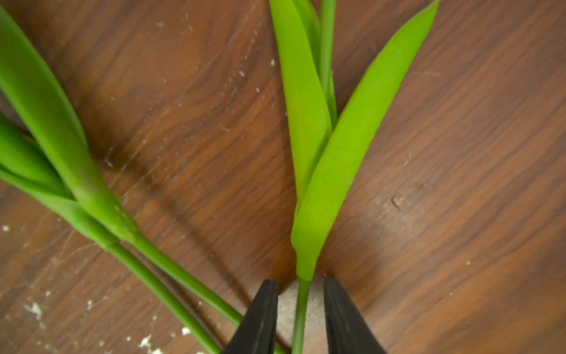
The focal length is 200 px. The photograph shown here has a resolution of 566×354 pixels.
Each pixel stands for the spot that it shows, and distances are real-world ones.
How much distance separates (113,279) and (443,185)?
17.5cm

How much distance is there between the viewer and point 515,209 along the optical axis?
0.090 meters

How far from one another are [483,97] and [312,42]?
3.04 inches

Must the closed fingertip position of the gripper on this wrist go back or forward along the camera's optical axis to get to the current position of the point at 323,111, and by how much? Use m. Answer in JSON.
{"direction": "back", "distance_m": 0.019}

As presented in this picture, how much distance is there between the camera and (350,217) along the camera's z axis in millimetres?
96

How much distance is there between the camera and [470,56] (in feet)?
0.277

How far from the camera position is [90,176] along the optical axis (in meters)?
0.083

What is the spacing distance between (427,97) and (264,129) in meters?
0.073

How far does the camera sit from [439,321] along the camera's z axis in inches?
3.89

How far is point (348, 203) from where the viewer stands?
95mm

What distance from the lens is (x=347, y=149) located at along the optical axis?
2.96 inches

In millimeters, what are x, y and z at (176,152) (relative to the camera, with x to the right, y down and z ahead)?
(-57, -12, 98)

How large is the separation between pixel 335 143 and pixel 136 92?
98mm

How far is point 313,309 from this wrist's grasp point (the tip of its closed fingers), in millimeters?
16

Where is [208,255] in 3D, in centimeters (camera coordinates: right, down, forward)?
(-4.3, 3.7, 10.3)

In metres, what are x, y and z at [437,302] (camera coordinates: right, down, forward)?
(0.072, 0.057, 0.098)

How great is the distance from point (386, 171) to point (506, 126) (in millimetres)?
53

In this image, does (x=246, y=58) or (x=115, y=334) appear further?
(x=115, y=334)

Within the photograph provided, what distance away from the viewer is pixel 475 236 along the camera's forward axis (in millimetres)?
93

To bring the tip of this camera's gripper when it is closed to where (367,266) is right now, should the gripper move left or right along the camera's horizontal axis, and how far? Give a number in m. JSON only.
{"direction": "right", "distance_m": 0.033}

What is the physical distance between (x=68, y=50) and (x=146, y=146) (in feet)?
0.183

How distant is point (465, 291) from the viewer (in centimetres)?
9.6

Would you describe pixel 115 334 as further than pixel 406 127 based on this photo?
Yes

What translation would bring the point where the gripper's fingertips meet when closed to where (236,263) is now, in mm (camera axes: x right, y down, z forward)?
(-33, -10, 8)

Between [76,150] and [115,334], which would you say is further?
[115,334]
